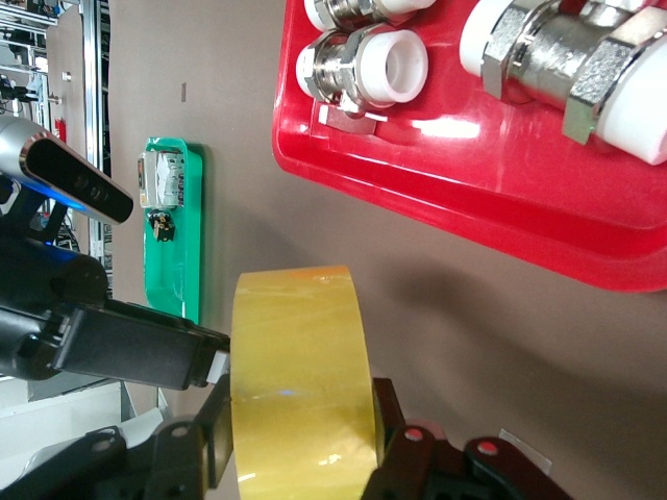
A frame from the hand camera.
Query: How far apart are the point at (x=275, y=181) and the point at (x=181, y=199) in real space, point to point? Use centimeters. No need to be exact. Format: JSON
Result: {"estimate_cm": 27}
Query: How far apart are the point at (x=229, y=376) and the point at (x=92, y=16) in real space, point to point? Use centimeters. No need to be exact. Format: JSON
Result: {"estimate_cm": 200}
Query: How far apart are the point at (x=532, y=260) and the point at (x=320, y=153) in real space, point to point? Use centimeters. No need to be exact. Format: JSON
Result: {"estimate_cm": 21}
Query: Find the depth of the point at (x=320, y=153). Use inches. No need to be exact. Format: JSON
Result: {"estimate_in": 14}
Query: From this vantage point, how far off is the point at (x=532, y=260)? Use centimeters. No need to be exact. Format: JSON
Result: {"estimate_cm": 19}
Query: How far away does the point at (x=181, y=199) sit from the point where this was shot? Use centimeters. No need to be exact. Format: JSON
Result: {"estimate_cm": 64}
